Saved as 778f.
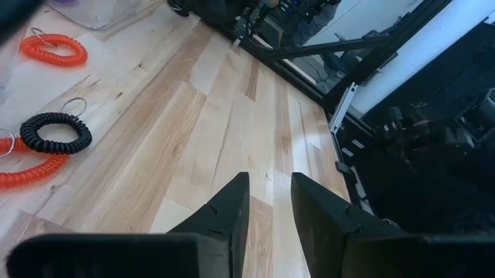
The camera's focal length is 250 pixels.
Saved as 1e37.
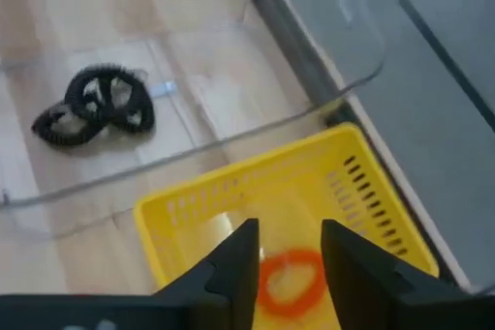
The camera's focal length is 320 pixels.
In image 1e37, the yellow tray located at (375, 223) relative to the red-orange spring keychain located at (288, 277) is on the right.
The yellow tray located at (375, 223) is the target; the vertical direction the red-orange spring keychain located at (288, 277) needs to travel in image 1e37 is up.
